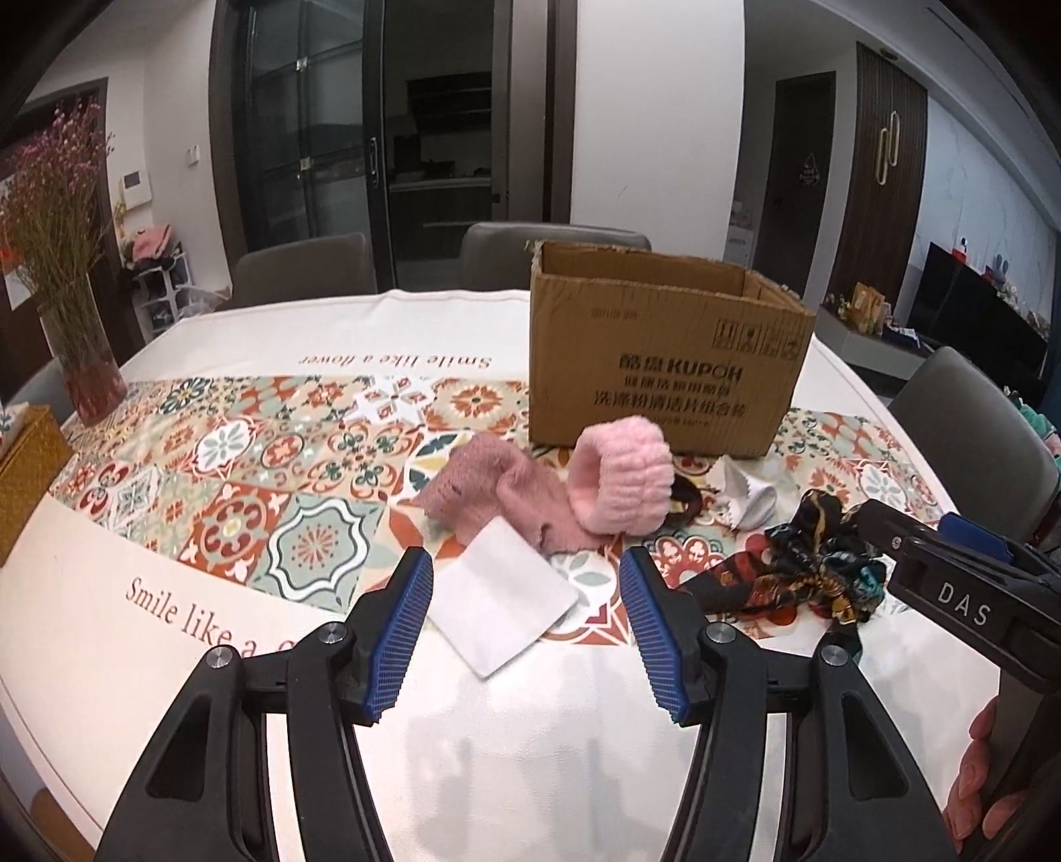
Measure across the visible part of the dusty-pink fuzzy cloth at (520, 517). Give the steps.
True span ≈ 10.1 cm
Edges: (449, 460), (562, 552)
Apparent span = √((562 - 449)² + (552 - 460)²) = 146 px
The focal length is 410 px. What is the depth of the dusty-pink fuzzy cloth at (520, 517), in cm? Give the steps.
Distance from the camera = focal length · true span / apparent span = 410 · 10.1 / 146 = 28.4 cm
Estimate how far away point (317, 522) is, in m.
0.293
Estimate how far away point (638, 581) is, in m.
0.102
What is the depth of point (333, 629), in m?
0.075
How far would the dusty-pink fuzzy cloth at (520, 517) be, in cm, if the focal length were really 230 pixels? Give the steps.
Distance from the camera = focal length · true span / apparent span = 230 · 10.1 / 146 = 15.9 cm
